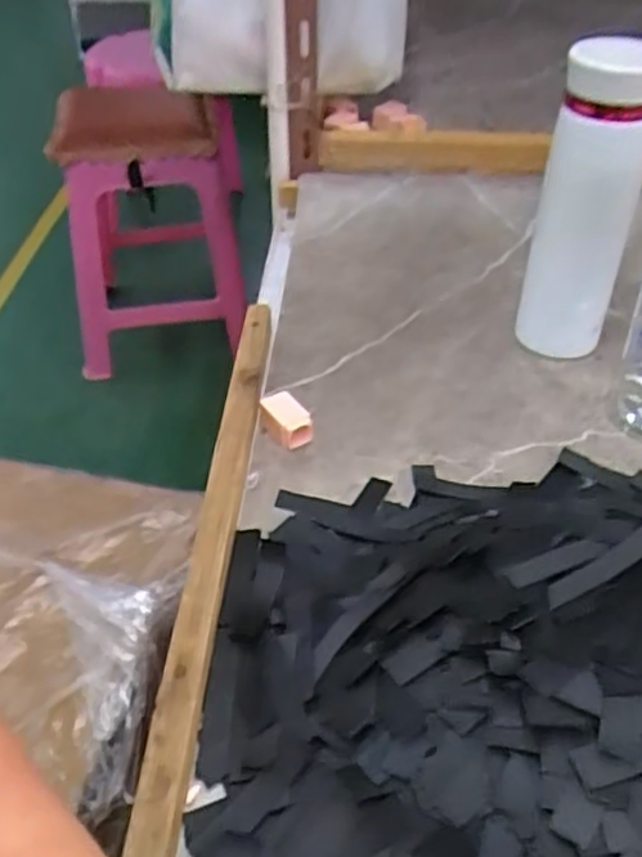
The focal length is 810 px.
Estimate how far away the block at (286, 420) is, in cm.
56.4
